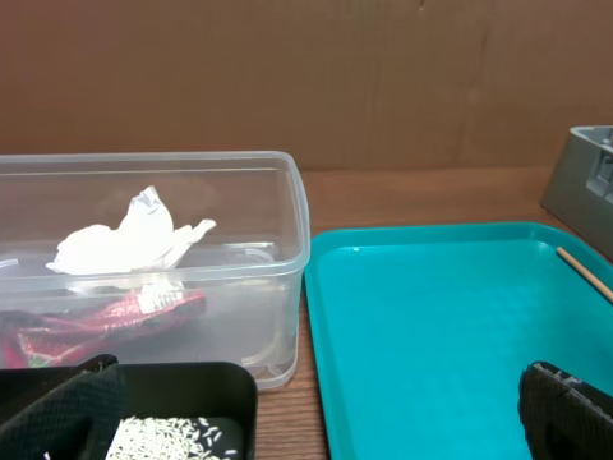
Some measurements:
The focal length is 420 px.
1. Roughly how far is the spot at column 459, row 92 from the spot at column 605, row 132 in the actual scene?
Just about 194 millimeters.
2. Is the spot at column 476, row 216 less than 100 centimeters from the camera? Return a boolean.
True
